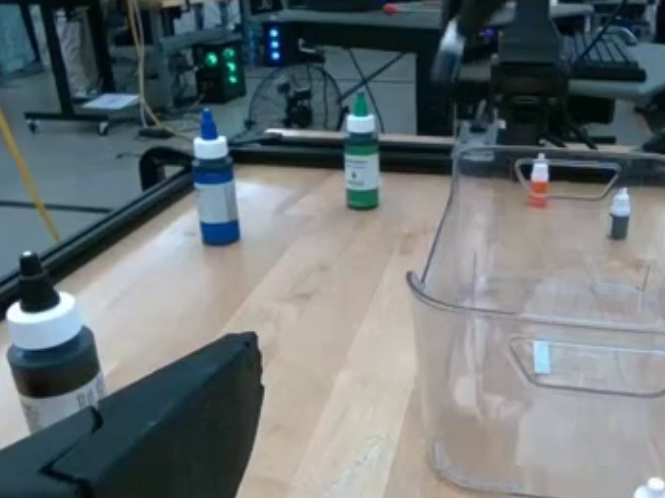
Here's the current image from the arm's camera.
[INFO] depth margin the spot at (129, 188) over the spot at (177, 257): 2536 mm
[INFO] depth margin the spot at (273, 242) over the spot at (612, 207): 131 mm
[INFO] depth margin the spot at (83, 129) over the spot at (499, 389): 3849 mm
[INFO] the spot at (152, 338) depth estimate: 437 mm
